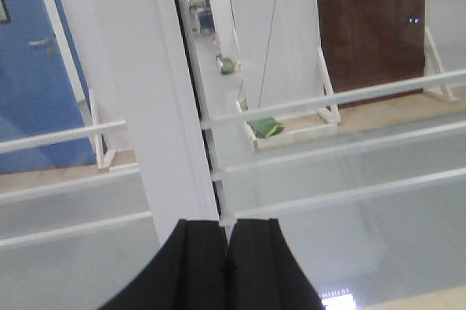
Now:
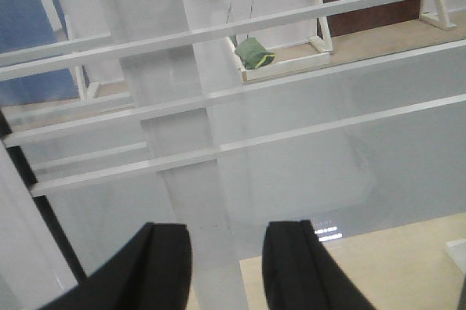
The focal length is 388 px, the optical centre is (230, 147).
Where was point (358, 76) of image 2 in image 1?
[365, 149]
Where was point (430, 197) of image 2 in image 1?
[443, 267]
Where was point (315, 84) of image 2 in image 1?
[325, 155]
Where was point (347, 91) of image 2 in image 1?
[356, 162]
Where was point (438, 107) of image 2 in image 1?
[444, 179]
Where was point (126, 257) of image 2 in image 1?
on the gripper
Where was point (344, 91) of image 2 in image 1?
[352, 163]
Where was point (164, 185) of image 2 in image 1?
hidden
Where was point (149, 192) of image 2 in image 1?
hidden
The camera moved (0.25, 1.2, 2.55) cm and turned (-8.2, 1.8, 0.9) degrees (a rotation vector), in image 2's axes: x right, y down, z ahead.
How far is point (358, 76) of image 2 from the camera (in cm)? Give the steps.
In image 1: (365, 149)
Lens distortion: small
Without the rotation = (365, 149) rotated by (8.2, -1.8, -0.9) degrees = (352, 91)
Disparity in y = 91 - 76 = 15 px
Pixels from centre = 91 - 147 = -56 px
Depth = (focal length * move down - pixels from centre * move ahead) / disparity = (388 * 1.2 - (-56) * 2.55) / 15 = (465.6 - (-142.8)) / 15 = 608.4 / 15 = 40.6 cm
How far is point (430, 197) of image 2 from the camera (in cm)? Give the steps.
In image 1: (443, 267)
Lens distortion: small
Without the rotation = (443, 267) rotated by (8.2, -1.8, -0.9) degrees = (422, 204)
Disparity in x = 422 - 430 = -8 px, too small to triangulate
Depth ≈ 52.2 cm
